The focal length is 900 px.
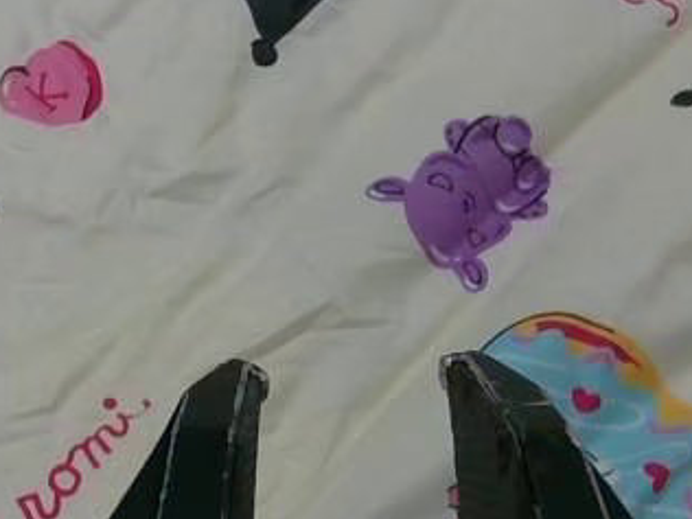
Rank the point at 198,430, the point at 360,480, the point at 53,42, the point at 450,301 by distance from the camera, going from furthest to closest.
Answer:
1. the point at 53,42
2. the point at 450,301
3. the point at 360,480
4. the point at 198,430

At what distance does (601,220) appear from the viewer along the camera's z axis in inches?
19.48

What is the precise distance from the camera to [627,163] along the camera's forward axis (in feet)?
1.706

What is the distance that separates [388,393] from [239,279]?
4.20 inches

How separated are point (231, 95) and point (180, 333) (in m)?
0.173

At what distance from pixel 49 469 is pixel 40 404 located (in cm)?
3.8

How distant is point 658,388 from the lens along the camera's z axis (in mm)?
427

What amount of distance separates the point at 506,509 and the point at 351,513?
1.043 feet

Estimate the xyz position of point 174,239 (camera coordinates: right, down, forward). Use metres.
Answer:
(-0.098, -0.011, 0.508)

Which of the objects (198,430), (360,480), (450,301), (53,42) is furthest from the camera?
(53,42)

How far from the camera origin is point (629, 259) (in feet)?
1.556

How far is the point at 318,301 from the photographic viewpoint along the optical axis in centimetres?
47.6

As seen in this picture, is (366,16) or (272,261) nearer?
(272,261)

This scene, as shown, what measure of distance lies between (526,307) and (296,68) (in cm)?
22.5

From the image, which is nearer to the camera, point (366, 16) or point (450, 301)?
point (450, 301)

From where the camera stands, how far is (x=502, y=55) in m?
0.577

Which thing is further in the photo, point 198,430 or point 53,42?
point 53,42

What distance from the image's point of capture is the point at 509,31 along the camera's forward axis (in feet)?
1.930

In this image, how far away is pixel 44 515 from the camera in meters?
0.409

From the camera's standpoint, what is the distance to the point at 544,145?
0.537 meters

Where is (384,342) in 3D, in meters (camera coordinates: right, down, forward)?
(0.020, 0.043, 0.462)

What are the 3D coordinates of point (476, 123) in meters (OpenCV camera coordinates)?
(0.078, -0.080, 0.544)

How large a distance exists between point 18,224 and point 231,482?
468 mm
